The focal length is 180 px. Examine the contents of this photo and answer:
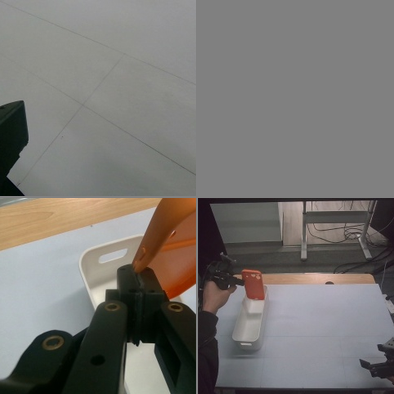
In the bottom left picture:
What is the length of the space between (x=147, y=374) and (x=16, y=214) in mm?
344

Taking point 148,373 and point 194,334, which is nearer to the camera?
point 194,334

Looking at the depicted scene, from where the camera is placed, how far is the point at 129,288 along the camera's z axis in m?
0.09

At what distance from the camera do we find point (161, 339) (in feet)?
0.27

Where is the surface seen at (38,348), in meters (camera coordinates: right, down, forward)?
(-0.020, 0.018, 0.064)

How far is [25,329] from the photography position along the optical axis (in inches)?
10.58

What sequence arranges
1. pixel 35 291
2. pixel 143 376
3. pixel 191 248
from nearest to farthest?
pixel 191 248 < pixel 143 376 < pixel 35 291

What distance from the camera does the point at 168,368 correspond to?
2.89 inches

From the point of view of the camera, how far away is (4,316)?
273 millimetres

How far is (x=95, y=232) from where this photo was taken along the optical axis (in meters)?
0.31

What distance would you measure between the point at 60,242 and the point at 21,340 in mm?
160

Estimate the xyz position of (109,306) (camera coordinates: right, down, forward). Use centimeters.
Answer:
(0.6, 0.5, 8.5)

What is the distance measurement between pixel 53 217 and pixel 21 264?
10.7 centimetres

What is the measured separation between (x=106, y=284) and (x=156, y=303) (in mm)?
201

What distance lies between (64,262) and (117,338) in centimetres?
25.0

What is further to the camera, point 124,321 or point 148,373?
point 148,373

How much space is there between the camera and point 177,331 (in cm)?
6.3

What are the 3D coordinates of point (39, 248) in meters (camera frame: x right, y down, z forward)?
(-0.092, -0.076, 0.301)

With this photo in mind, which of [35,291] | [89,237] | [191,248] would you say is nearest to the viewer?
[191,248]

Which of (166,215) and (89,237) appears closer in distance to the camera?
(166,215)

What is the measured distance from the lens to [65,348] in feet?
0.21

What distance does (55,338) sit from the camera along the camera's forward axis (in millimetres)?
69

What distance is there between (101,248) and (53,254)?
12.0 centimetres
